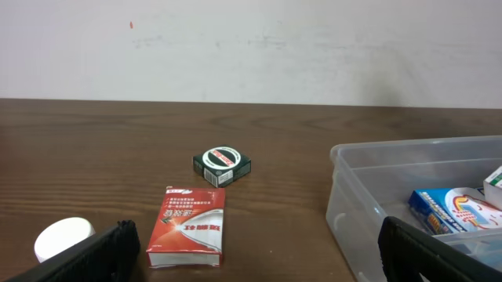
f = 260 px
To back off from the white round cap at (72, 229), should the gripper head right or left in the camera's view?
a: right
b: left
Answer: a
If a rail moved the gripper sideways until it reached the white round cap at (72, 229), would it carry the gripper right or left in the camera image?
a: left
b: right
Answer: a
